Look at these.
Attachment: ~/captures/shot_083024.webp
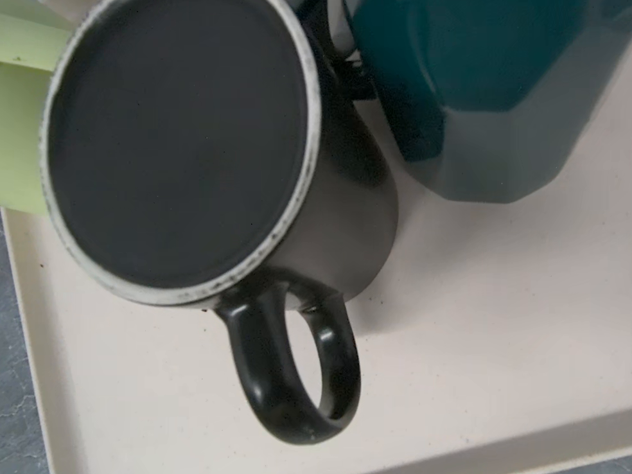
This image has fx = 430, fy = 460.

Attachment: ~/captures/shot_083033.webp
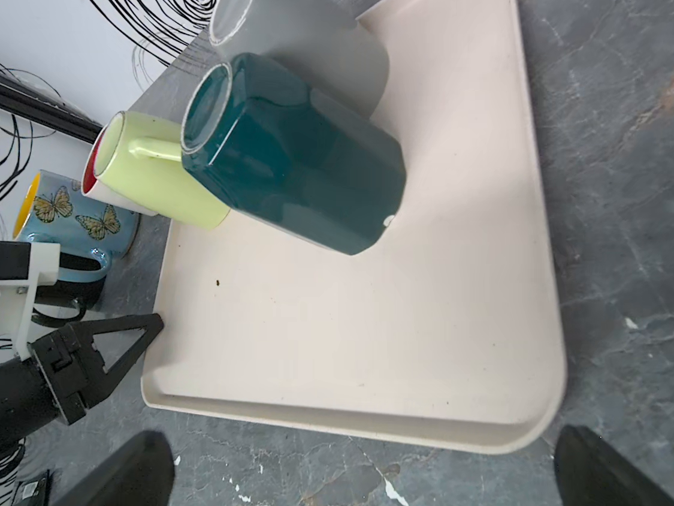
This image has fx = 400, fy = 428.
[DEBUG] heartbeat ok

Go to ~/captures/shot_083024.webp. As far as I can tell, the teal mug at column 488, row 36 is 8.6 cm from the camera.
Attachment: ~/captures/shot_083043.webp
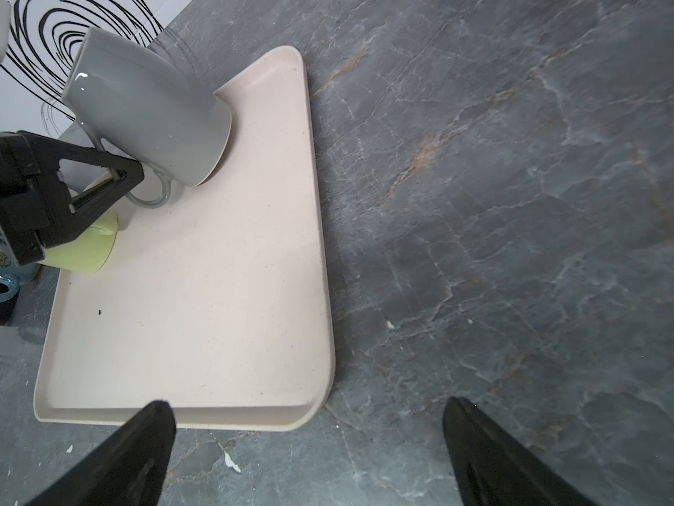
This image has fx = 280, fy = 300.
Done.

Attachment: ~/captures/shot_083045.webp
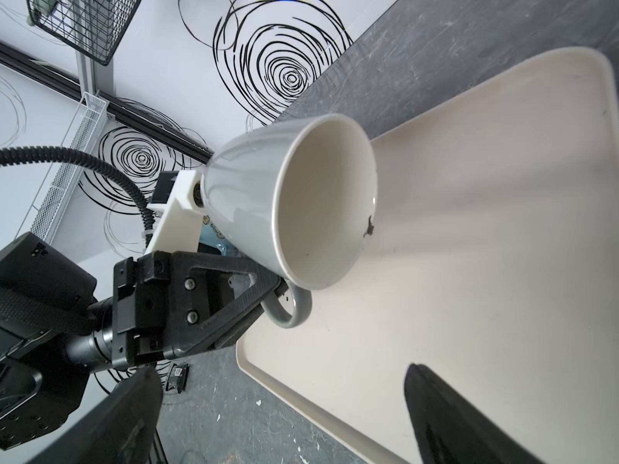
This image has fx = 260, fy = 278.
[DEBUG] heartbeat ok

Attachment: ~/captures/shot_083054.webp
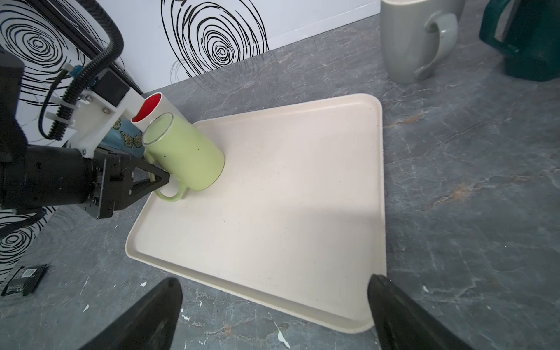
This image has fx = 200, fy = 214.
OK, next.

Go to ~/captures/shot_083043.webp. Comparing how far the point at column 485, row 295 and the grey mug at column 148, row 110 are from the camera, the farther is the grey mug at column 148, row 110.
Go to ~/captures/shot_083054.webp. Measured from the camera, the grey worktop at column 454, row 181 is 19.3 cm away.
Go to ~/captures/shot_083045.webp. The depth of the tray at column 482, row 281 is 18.5 cm.
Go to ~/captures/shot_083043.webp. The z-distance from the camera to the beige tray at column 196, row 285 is 22.7 cm.
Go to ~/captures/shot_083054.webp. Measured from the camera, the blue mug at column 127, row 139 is 43.9 cm away.
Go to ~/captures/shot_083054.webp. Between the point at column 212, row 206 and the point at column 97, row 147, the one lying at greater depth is the point at column 212, row 206.
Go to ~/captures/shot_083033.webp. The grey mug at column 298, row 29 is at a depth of 23.9 cm.
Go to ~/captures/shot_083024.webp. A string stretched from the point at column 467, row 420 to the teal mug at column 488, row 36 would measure 13.6 cm.
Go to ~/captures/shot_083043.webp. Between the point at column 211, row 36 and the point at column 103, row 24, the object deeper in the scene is the point at column 103, row 24.
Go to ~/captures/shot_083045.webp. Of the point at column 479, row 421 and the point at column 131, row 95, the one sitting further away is the point at column 131, row 95.
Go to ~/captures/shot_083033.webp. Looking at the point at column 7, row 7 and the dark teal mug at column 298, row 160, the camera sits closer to the dark teal mug at column 298, row 160.
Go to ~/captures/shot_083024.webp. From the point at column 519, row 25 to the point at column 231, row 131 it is 6.5 cm.
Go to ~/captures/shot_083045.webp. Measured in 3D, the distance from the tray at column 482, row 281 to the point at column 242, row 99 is 64.7 cm.
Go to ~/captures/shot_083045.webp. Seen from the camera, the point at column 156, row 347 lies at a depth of 16.1 cm.
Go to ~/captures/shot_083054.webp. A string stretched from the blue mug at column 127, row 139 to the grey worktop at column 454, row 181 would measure 57.0 cm.
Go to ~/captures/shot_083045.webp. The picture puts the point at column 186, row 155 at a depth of 83.9 cm.
